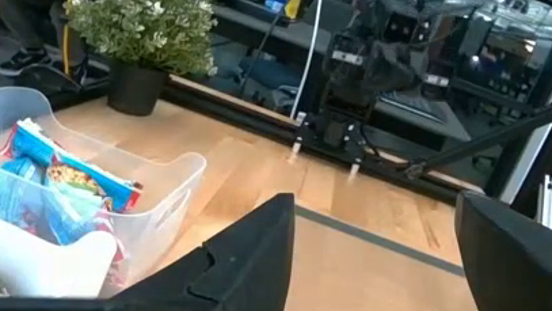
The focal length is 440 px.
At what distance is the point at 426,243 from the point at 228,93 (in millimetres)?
633

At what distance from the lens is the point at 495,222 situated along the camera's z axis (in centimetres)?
8.1

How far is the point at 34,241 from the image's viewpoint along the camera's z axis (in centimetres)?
29.1

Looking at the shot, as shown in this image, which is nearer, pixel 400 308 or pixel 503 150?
pixel 400 308

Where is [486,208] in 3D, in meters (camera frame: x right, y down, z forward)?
(0.044, 0.011, 0.088)

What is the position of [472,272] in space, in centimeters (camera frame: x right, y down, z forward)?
(4.2, 2.5, 9.1)

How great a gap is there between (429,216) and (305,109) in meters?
0.428

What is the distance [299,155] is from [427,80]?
263mm

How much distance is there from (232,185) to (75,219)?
0.285m

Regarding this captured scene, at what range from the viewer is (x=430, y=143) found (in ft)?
3.523

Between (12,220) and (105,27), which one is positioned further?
(105,27)

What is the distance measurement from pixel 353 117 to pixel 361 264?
13.21 inches

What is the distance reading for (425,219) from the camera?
0.670 m

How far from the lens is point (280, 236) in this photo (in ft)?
0.285

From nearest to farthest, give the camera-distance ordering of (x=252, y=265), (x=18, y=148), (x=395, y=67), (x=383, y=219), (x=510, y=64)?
(x=252, y=265), (x=18, y=148), (x=395, y=67), (x=383, y=219), (x=510, y=64)

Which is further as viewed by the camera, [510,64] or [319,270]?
[510,64]

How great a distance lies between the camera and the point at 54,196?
305 millimetres

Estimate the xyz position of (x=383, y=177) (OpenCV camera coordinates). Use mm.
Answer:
(193, 39, 772)

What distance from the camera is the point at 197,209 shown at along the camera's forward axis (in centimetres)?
49.6

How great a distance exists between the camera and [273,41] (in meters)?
1.091

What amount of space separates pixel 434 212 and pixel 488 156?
231 millimetres

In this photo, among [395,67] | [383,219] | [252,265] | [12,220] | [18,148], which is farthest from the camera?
[383,219]

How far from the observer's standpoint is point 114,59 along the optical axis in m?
0.632
